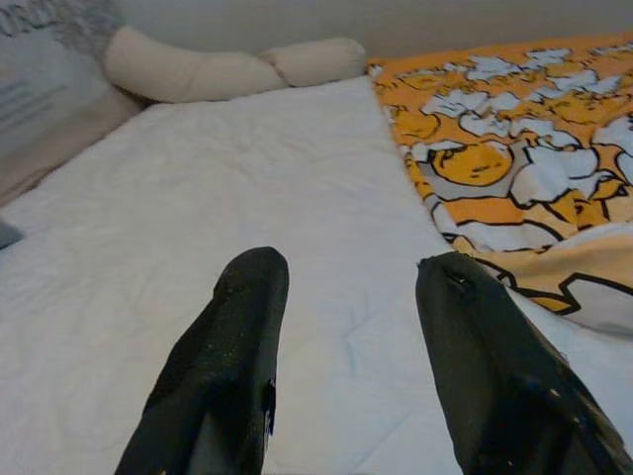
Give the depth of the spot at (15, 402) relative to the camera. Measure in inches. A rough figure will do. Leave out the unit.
14
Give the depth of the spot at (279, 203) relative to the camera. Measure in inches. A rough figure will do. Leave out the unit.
24
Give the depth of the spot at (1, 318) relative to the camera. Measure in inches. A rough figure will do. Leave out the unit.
18
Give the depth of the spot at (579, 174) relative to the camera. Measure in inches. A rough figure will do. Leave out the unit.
20
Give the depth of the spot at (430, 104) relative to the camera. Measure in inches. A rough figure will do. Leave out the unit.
33
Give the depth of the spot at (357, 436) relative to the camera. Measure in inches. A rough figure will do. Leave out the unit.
12
